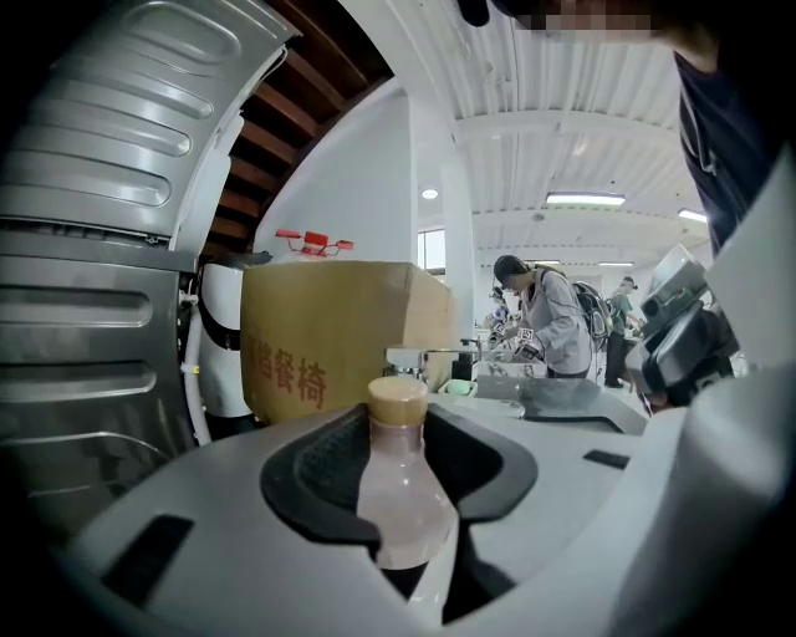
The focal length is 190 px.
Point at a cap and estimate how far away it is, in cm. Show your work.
Position in the image: (399, 397)
Opposite edges: (367, 400), (427, 400)
Size in the image = 427 − 367 = 60 px
True size ≈ 3.1 cm
Distance = focal length × true size ÷ size in the image = 190 × 3.1 ÷ 60 = 9.8 cm
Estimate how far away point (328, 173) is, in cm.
113.6
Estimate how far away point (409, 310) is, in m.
0.281
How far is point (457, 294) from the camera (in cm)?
159.7
